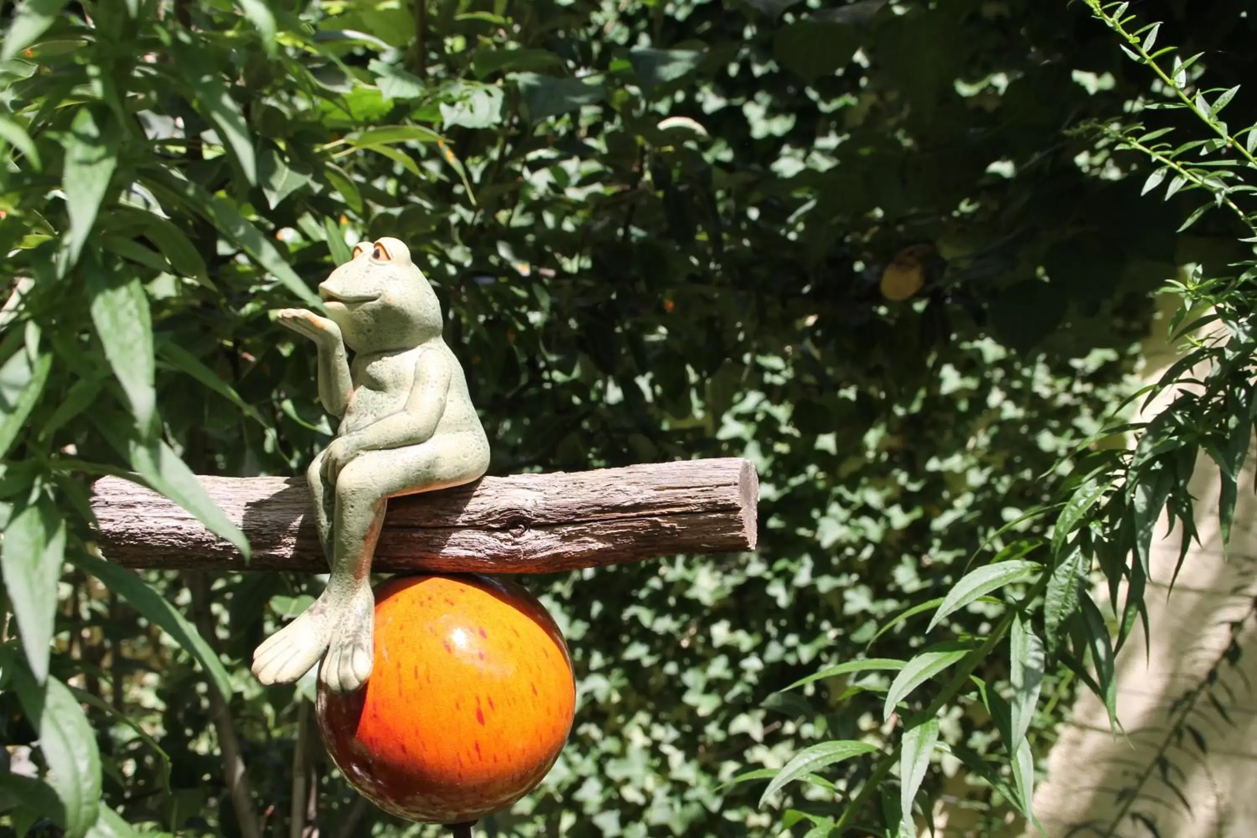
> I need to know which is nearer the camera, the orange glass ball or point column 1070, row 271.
the orange glass ball
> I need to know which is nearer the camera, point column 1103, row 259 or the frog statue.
the frog statue
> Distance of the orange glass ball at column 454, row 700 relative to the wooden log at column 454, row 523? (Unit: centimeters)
approx. 10.7 cm
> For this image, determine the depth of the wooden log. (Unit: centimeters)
approx. 106.4 cm
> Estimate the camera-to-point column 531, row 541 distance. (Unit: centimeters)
approx. 105.7 cm
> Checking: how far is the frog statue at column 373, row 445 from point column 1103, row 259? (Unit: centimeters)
approx. 64.3 cm
